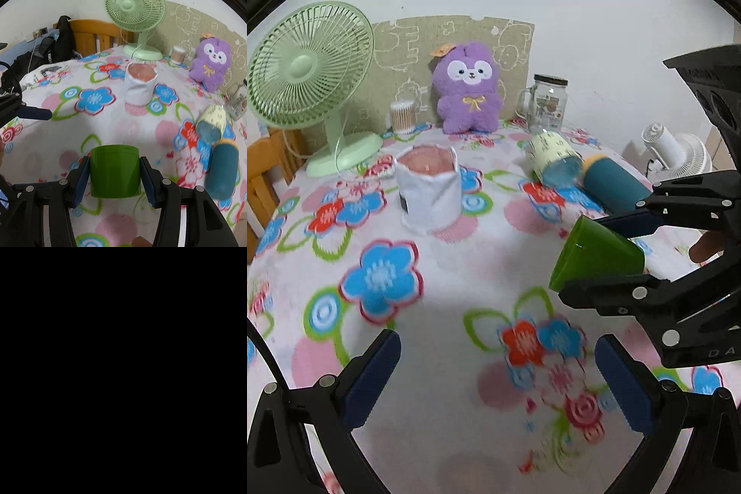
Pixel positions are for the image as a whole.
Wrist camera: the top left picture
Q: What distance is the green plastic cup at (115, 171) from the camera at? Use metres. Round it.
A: Roughly 0.09 metres.
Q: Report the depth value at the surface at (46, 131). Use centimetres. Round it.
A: Roughly 19 centimetres from the viewpoint.
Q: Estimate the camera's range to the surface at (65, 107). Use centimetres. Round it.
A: Close to 23 centimetres.
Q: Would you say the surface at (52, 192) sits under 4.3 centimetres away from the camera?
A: No
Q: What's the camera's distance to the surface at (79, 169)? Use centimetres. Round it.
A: I'd estimate 9 centimetres.
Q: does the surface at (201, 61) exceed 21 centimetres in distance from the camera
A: Yes
